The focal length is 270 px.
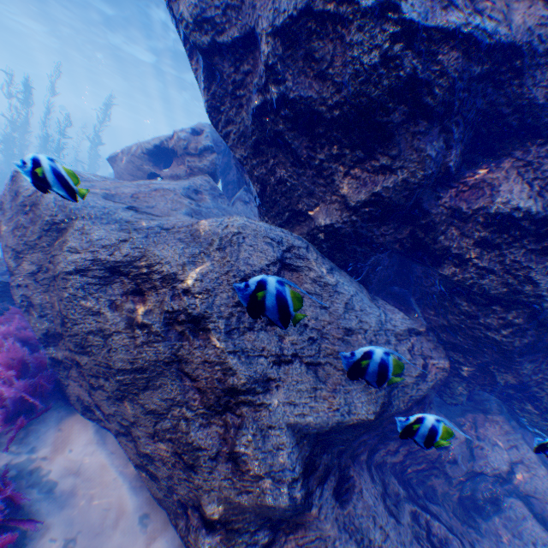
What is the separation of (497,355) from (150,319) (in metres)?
4.68

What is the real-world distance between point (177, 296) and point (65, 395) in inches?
120

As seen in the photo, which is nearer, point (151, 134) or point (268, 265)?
point (268, 265)

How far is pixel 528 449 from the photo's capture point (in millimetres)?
5215

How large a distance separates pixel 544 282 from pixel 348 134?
2726mm

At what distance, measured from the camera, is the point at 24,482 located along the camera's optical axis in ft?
11.0

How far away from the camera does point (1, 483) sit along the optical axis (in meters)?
3.09

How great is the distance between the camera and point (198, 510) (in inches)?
120

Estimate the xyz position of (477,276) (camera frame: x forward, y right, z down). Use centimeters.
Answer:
(332, 247, 3)

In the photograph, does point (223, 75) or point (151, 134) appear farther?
point (151, 134)

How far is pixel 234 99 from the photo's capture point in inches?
140

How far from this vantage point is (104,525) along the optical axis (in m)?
3.18

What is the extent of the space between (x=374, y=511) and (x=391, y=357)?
239 cm

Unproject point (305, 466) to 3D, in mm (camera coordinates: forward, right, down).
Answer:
(2994, 342, 2101)

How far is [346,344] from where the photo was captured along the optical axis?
3.56 metres

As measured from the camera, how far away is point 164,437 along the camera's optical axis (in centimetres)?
318

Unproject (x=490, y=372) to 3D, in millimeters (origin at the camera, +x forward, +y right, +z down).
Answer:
(4133, 3261, 1492)

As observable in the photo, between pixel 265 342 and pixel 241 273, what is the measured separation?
83 centimetres

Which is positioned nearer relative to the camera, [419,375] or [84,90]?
[419,375]

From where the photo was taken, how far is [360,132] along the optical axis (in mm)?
3027

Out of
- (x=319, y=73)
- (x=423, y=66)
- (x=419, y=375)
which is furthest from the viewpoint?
(x=419, y=375)

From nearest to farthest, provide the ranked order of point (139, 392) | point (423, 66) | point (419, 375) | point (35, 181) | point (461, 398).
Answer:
point (35, 181) → point (423, 66) → point (139, 392) → point (419, 375) → point (461, 398)

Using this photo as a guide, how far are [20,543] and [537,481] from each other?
7.67m
